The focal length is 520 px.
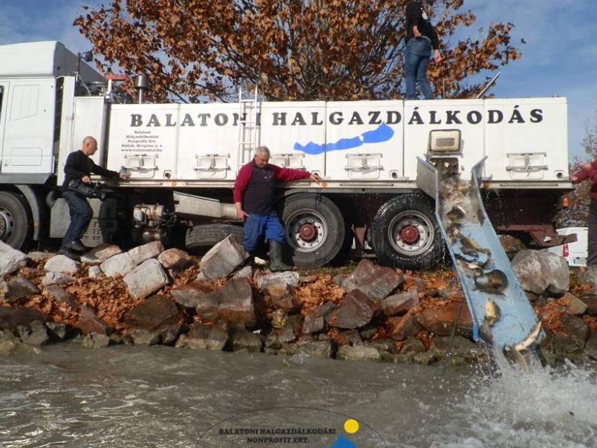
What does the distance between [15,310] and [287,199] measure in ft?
13.8

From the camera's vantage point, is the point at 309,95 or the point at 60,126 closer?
the point at 60,126

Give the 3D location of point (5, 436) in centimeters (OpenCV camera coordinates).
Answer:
(-211, 153, 369)

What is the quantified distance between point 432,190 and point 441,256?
3.44 feet

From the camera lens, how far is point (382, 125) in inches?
330

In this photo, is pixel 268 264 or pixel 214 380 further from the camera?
pixel 268 264

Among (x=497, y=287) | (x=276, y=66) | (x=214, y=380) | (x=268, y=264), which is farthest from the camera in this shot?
(x=276, y=66)

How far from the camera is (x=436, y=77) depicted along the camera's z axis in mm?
12347

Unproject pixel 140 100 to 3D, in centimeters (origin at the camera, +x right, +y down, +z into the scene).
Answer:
(-285, -223, 934)

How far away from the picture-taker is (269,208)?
8.12m

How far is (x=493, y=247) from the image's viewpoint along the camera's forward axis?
21.9 ft

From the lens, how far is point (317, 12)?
11.7 meters

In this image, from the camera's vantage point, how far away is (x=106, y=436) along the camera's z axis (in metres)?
3.70

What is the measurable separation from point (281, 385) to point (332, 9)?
910cm

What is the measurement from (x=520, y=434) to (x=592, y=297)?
3911mm

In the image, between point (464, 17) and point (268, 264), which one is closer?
point (268, 264)

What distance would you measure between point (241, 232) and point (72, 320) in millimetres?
2922

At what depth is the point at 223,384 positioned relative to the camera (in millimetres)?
5035

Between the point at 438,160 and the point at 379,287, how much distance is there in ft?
7.78

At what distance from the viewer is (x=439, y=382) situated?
537cm

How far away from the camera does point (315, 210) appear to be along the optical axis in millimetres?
8320

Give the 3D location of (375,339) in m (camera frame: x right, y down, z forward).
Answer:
(1.00, 1.49, 6.73)

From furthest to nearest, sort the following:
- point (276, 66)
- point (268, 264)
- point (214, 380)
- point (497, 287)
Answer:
1. point (276, 66)
2. point (268, 264)
3. point (497, 287)
4. point (214, 380)
